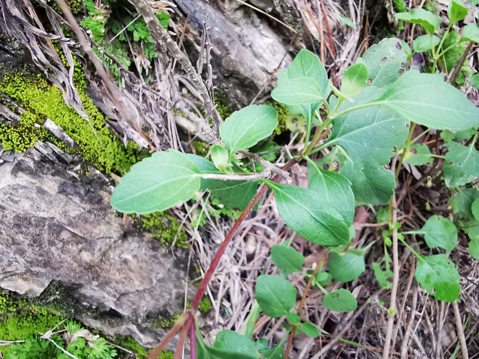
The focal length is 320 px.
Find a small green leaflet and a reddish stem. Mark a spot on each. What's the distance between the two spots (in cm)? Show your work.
Small green leaflet: at (157, 184), depth ~ 15.4 cm
Reddish stem: at (229, 238), depth ~ 18.8 cm
Offset across the image ~ 4.6 cm
Depth offset = 18.8 - 15.4 = 3.4 cm
Distance = sqrt(offset across the image**2 + depth offset**2) = sqrt(4.6**2 + 3.4**2) = 5.7 cm
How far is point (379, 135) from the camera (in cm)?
20.0
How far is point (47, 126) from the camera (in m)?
0.265
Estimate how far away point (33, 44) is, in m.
0.240
